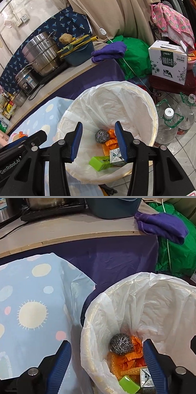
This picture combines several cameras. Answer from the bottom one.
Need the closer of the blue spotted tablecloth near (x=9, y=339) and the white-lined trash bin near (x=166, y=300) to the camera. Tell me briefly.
Looks like the blue spotted tablecloth.
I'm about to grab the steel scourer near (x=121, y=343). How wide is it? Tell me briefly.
It's about 6.2 cm across.
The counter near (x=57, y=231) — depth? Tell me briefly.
The depth is 42.5 cm.
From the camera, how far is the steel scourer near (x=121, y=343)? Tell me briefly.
Its depth is about 35.2 cm.
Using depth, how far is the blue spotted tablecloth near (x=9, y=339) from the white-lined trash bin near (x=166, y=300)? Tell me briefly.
Somewhere around 33.2 cm.
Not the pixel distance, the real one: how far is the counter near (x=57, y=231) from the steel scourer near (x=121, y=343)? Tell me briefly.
Estimated: 39.4 cm.
